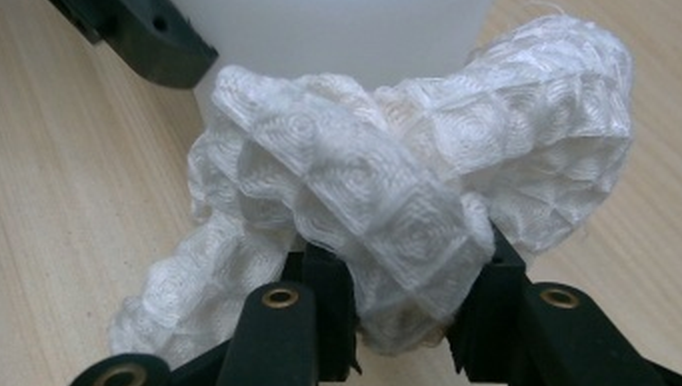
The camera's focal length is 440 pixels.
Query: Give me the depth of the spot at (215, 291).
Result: approx. 3.6 inches
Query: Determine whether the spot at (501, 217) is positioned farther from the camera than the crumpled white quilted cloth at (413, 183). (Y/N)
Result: Y
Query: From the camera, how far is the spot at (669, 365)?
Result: approx. 6.5 inches
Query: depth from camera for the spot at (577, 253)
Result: approx. 7.3 inches
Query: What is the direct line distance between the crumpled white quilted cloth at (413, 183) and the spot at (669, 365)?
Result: approx. 6.7 inches
